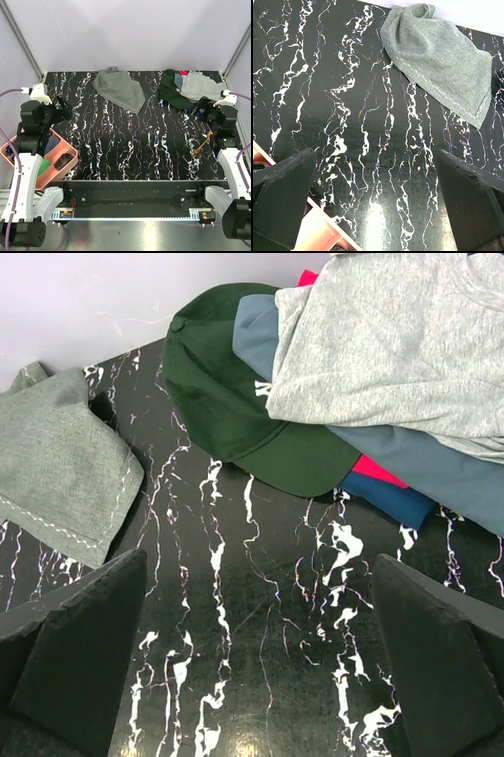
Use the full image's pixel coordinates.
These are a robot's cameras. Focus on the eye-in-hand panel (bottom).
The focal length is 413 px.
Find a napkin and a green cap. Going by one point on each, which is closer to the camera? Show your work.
Napkin: pixel (49, 464), depth ≈ 47.5 cm
Green cap: pixel (243, 390), depth ≈ 38.1 cm
Compare the depths: 38.1 < 47.5
Closer: green cap
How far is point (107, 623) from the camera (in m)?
0.114
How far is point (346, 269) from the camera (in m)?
0.388
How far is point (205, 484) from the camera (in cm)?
44.6
